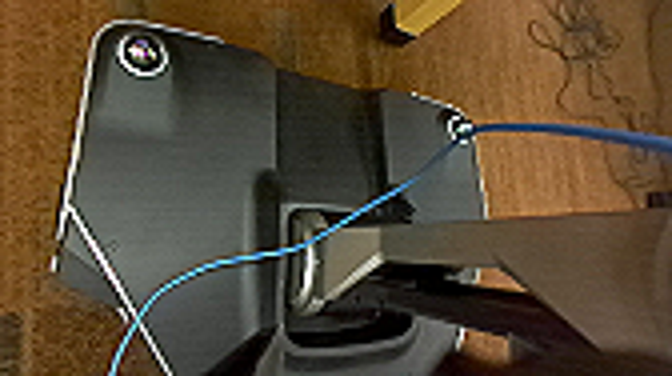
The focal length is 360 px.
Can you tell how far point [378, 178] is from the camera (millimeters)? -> The camera is 597 mm from point [378, 178].
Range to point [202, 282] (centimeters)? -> Approximately 42.8 cm.
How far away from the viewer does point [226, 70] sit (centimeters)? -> Maybe 48.8 cm.
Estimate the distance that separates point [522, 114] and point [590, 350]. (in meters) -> Roughly 1.281 m in a straight line.
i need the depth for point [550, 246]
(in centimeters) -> That's 19.5 cm.
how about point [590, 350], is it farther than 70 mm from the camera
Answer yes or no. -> Yes
